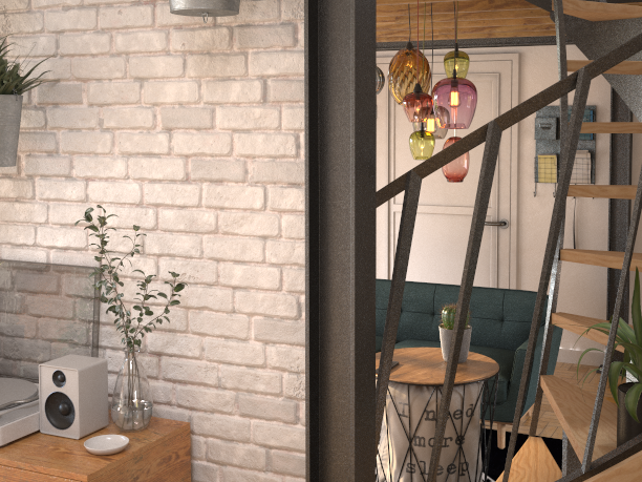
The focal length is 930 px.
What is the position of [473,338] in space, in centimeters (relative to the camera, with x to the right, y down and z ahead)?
(93, 59, 569)

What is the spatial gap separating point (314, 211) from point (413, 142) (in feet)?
7.52

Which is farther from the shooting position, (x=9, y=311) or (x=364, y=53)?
(x=9, y=311)

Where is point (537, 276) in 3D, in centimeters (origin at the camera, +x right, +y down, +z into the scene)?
(163, 27, 698)

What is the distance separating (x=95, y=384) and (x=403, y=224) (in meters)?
0.93

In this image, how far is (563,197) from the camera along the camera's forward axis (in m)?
2.35

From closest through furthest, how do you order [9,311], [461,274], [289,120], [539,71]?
[289,120] < [9,311] < [539,71] < [461,274]

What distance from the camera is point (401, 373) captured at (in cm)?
444

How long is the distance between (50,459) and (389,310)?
0.95m

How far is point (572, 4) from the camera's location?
11.1 ft

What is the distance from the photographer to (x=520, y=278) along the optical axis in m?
7.04

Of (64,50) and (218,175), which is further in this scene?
(64,50)

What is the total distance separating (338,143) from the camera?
7.63 ft

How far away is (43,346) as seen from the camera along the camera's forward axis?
2848mm

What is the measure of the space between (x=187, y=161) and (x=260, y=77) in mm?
328

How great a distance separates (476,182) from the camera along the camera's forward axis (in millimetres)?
7085

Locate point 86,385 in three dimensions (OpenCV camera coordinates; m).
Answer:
(-0.62, 0.38, 2.51)

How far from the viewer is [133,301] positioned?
2718mm

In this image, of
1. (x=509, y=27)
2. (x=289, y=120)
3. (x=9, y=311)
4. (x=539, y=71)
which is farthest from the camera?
(x=539, y=71)

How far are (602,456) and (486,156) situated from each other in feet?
2.76

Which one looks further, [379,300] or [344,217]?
[379,300]

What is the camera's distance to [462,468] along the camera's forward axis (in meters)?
4.40

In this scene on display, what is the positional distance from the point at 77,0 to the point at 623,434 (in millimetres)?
1979
